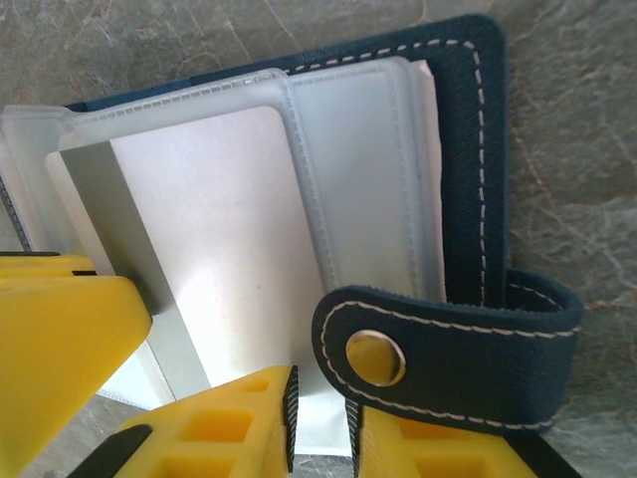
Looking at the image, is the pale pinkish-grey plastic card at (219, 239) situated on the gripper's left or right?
left

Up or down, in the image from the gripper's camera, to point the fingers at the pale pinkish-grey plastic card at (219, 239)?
up

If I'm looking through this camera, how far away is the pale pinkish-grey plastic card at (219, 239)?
8.2 cm

